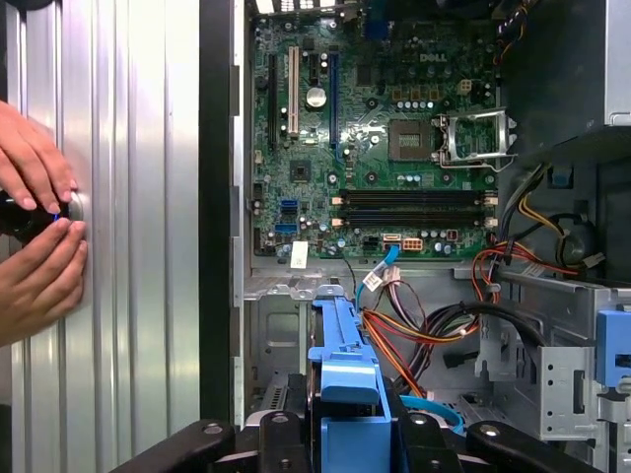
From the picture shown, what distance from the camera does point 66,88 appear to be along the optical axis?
16.39 inches

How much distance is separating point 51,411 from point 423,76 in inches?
20.94

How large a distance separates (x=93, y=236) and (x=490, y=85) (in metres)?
0.443

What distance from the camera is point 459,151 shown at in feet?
1.276

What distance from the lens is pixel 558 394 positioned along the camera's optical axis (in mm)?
247

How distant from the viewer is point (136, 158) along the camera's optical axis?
16.41 inches

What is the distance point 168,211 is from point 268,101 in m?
0.157

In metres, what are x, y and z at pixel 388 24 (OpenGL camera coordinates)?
(0.073, 0.218, -0.387)

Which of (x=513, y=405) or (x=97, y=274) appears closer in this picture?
(x=513, y=405)

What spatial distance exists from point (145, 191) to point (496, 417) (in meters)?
0.422

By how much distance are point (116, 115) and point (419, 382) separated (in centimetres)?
43.1

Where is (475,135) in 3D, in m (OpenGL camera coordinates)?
(0.160, 0.107, -0.388)

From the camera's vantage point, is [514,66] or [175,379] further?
[175,379]

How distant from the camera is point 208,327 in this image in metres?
0.240

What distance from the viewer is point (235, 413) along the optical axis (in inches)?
9.72

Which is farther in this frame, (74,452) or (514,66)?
(74,452)

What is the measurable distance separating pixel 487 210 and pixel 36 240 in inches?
17.13

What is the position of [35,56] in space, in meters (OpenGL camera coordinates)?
(-0.302, 0.200, -0.416)

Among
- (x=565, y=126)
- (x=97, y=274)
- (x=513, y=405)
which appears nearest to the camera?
(x=565, y=126)

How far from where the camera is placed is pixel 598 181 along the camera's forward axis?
0.394 meters

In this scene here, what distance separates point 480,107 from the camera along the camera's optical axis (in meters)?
0.386

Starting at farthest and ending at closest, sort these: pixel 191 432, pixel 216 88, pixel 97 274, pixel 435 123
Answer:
pixel 97 274 > pixel 435 123 > pixel 216 88 > pixel 191 432

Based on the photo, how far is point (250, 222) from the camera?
0.395 m
